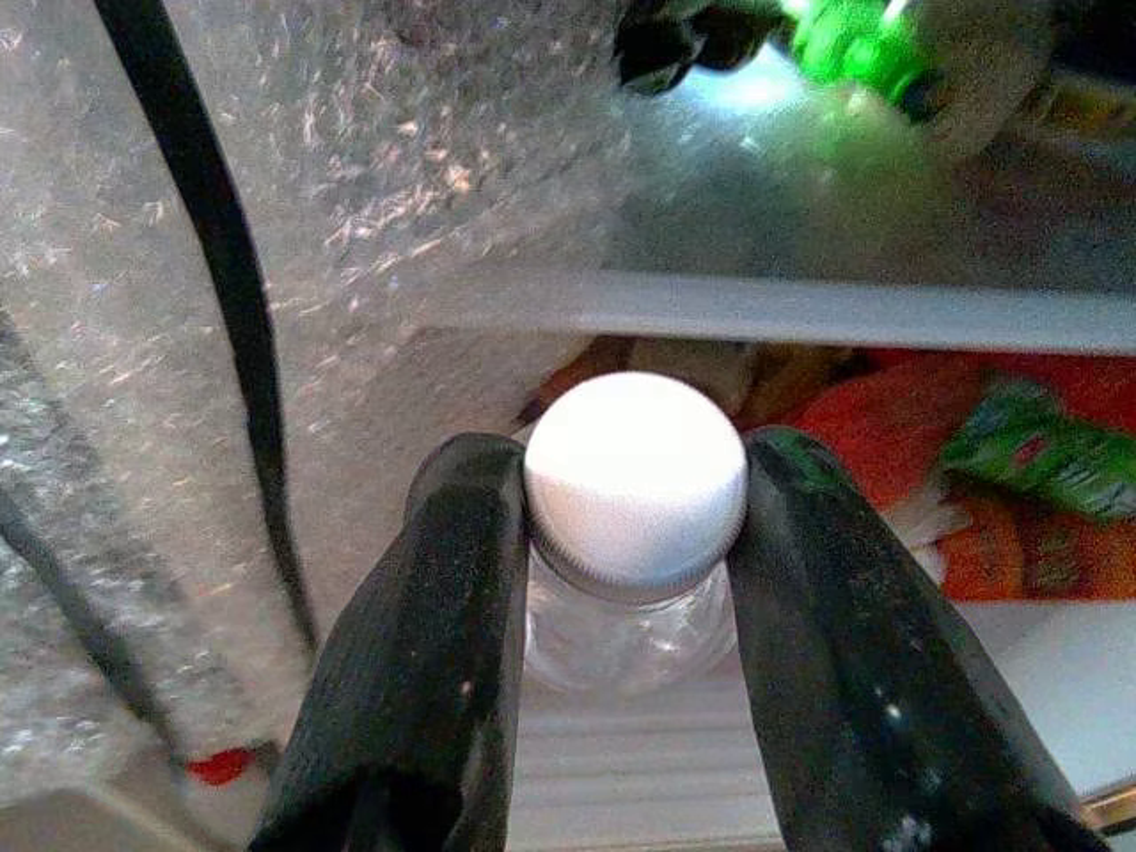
Quick check: width of the white cap located at (632,457)? Round it. -> 3 cm.
